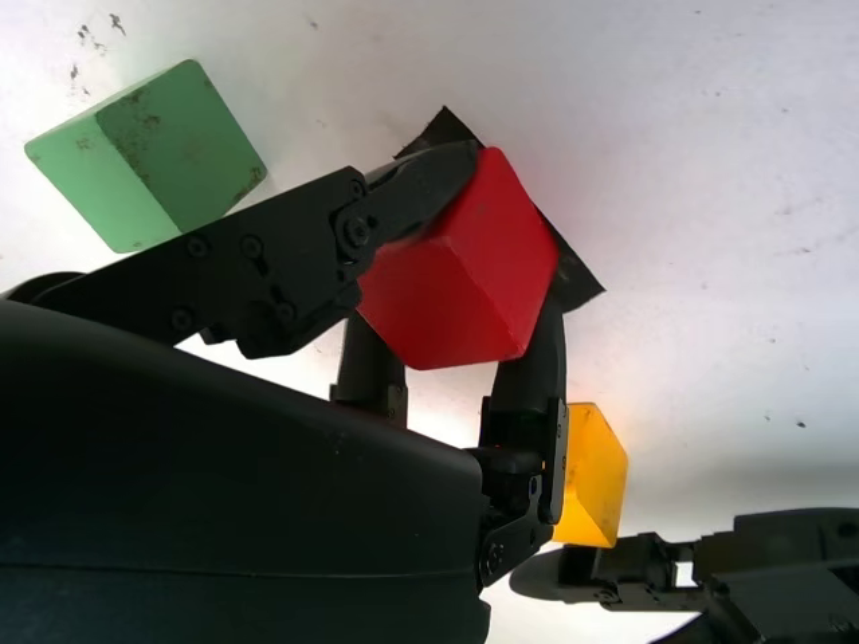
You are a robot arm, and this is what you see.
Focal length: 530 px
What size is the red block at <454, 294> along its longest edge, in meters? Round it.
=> Approx. 0.06 meters
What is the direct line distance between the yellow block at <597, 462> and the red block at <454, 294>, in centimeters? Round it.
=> Approx. 13 centimeters
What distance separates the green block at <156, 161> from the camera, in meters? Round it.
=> Approx. 0.17 meters
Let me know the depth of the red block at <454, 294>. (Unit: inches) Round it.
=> Approx. 5 inches
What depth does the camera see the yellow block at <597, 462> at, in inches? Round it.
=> Approx. 9 inches
